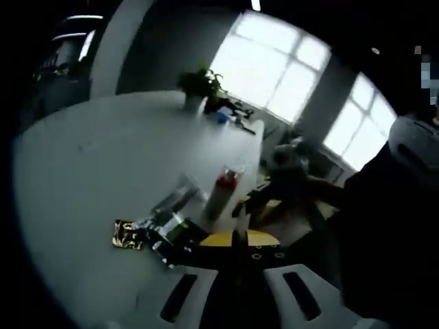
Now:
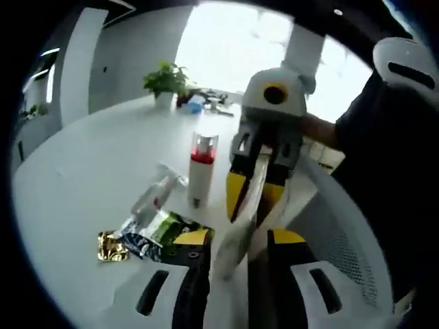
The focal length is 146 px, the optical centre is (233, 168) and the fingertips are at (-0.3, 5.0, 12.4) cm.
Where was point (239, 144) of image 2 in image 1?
[257, 187]
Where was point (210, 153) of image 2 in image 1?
[233, 183]
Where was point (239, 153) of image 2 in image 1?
[255, 189]
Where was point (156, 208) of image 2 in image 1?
[172, 211]
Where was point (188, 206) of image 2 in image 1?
[201, 217]
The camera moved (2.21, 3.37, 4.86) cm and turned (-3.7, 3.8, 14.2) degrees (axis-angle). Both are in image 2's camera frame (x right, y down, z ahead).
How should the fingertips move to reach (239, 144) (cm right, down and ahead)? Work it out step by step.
In image 1: (257, 187)
Lens distortion: small
Corrected for the turn = (257, 187) rotated by (3.7, -3.8, -14.2) degrees = (250, 172)
Disparity in y = 172 − 144 = 28 px
Pixels from centre = 172 − 168 = 4 px
Depth = (focal length × move down − pixels from centre × move ahead) / disparity = (146 × 3.37 − 4 × 4.86) / 28 = (492.02 − 19.44) / 28 = 472.58 / 28 = 16.9 cm
Right of the camera = (x − centre x) × depth / focal length = (239 − 233) × 16.9 / 146 = 0.7 cm
Down from the camera = (y − centre y) × depth / focal length = (144 − 168) × 16.9 / 146 = -2.8 cm
Offset = (right, down, depth) − fingertips = (0.7, -2.8, 16.9) − (-0.3, 5.0, 12.4) = (1.0, -7.8, 4.5) cm
Would the fingertips close on that exact spot? no
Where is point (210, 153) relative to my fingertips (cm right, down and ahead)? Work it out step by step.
In image 1: (233, 183)
Lens distortion: small
Corrected for the turn = (233, 183) rotated by (3.7, -3.8, -14.2) degrees = (226, 174)
Disparity in y = 174 − 153 = 21 px
Pixels from centre = 174 − 168 = 6 px
Depth = (focal length × move down − pixels from centre × move ahead) / disparity = (146 × 3.37 − 6 × 4.86) / 21 = (492.02 − 29.16) / 21 = 462.86 / 21 = 22.0 cm
Right of the camera ≈ -3.6 cm
Down from the camera ≈ -2.4 cm
Offset = (right, down, depth) − fingertips = (-3.6, -2.4, 22.0) − (-0.3, 5.0, 12.4) = (-3.3, -7.4, 9.6) cm
Would the fingertips close on that exact spot? no
